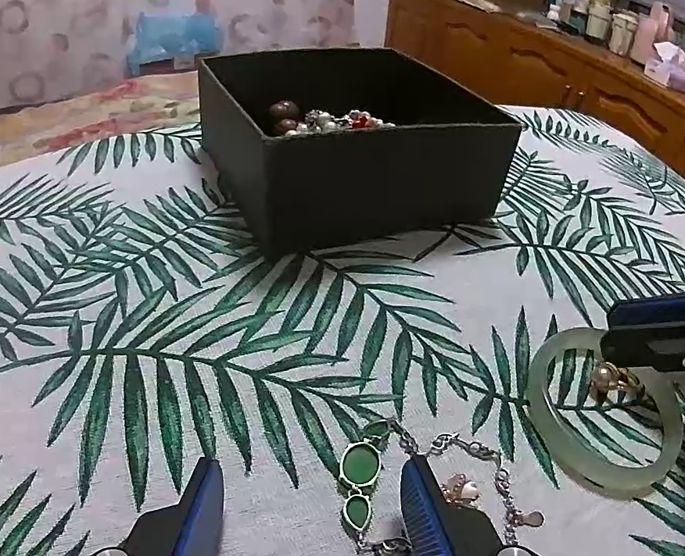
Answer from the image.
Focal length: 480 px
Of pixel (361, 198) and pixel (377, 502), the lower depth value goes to pixel (377, 502).
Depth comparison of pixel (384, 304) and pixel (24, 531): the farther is pixel (384, 304).
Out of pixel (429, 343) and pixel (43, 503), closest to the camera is pixel (43, 503).
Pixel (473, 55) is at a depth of 166.6 cm.
